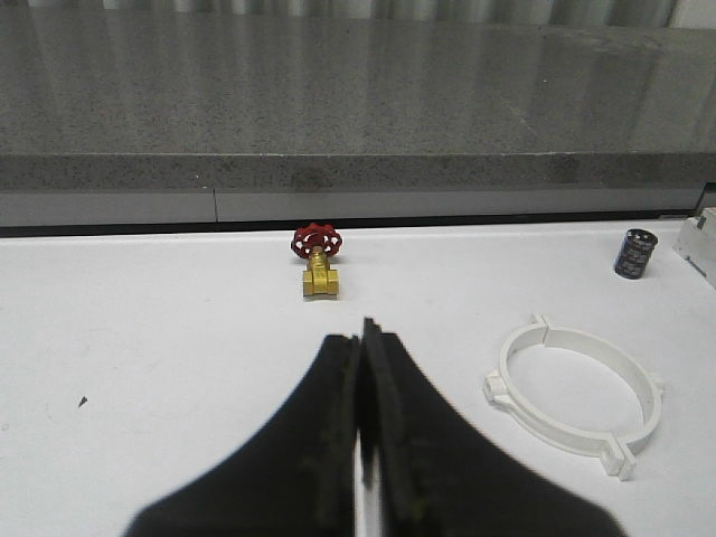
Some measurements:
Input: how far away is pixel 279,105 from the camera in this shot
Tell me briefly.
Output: Relative to the camera, pixel 279,105 sits at a depth of 67.6 cm.
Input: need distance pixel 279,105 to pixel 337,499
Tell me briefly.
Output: The estimated distance from pixel 337,499 to pixel 279,105 is 65.1 cm.
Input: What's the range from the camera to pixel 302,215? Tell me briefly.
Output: From the viewpoint of this photo, pixel 302,215 is 62.0 cm away.
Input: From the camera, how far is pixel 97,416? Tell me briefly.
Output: Measured from the camera, pixel 97,416 is 40.6 cm away.
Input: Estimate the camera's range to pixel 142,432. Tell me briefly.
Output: The range from the camera to pixel 142,432 is 39.7 cm.
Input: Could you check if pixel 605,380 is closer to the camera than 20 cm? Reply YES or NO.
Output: NO
